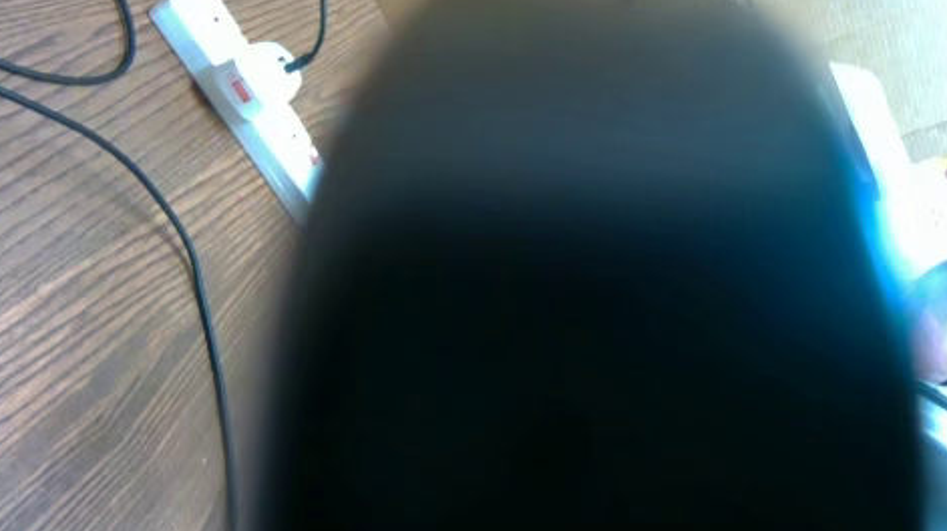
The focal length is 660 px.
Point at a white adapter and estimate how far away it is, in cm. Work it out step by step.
Location: (246, 81)
Edge pixels: (223, 117), (287, 71)
Apparent span = sqrt((287 - 223)^2 + (117 - 71)^2) = 79 px
Actual span ≈ 6.3 cm
Distance from the camera = focal length * actual span / apparent span = 660 * 6.3 / 79 = 52.6 cm
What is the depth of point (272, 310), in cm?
50.7
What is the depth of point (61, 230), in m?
0.37
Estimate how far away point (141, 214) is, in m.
0.43
